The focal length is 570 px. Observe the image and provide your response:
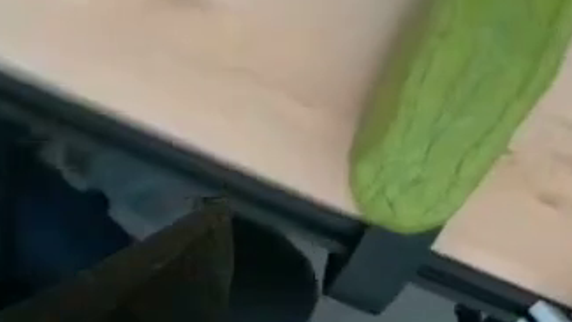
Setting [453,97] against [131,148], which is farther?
[131,148]

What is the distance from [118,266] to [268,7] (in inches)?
4.58

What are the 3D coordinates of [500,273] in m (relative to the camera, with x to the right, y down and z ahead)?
(0.087, 0.046, 0.224)

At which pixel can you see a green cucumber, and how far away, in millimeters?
(502,6), 144 millimeters

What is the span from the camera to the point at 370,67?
183 millimetres

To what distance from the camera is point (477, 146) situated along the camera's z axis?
0.561ft

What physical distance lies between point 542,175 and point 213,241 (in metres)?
0.14

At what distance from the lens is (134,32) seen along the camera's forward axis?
0.19 m

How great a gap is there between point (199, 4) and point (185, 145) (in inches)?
2.18

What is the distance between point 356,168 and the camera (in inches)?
7.61

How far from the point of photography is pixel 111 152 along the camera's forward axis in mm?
218

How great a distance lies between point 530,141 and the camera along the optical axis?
0.19 m

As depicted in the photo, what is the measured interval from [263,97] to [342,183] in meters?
0.04

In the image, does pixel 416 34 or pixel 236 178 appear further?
pixel 236 178

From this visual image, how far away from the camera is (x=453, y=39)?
0.504ft

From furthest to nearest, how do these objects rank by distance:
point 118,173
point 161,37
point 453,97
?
1. point 118,173
2. point 161,37
3. point 453,97

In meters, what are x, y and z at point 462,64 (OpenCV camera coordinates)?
(0.050, -0.028, 0.156)

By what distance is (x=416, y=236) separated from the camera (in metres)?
0.21
